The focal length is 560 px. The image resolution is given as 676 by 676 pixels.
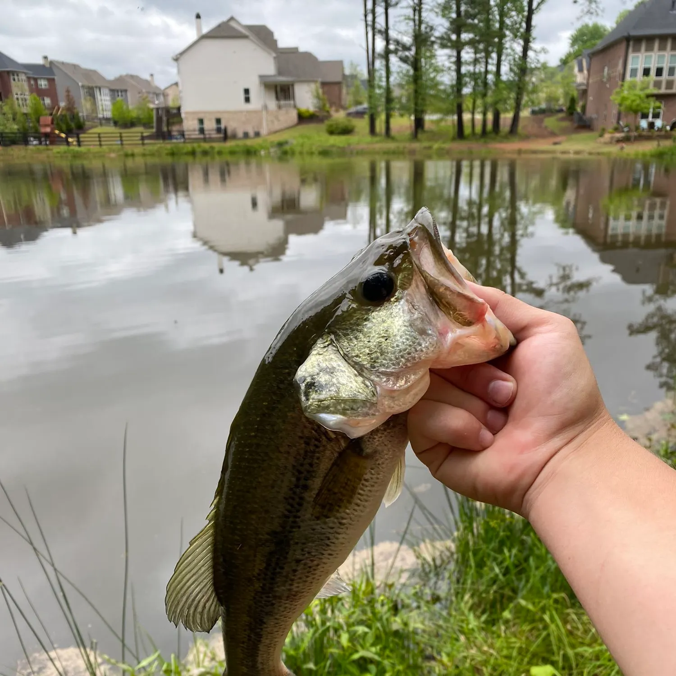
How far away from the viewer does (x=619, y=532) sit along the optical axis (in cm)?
144

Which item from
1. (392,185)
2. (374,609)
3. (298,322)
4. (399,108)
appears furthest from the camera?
(399,108)

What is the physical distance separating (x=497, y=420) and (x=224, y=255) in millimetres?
9718

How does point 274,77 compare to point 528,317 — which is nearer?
point 528,317

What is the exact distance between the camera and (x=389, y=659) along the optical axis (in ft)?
9.18

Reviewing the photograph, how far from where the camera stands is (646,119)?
3759cm

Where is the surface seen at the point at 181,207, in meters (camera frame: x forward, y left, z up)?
(16.33, 4.61, 3.84)

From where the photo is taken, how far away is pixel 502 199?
16422 mm

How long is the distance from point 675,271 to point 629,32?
123 feet

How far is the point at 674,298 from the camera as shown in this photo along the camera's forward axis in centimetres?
839

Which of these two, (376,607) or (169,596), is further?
(376,607)

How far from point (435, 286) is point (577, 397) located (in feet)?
1.97

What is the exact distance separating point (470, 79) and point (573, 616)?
4101cm

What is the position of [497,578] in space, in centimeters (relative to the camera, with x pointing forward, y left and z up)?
(336, -96, -145)

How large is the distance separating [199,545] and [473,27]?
41.1 m

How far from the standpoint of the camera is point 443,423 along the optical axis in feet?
5.68

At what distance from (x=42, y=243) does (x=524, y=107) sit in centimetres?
3798

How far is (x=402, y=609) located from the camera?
10.5 ft

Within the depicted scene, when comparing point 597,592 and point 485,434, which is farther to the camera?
point 485,434

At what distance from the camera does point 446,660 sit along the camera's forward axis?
2797mm

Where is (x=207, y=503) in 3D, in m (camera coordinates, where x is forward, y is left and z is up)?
(4.39, 1.03, -1.30)

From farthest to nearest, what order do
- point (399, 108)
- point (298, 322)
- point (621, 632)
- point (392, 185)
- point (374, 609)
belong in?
1. point (399, 108)
2. point (392, 185)
3. point (374, 609)
4. point (298, 322)
5. point (621, 632)

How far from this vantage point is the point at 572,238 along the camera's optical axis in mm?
12016
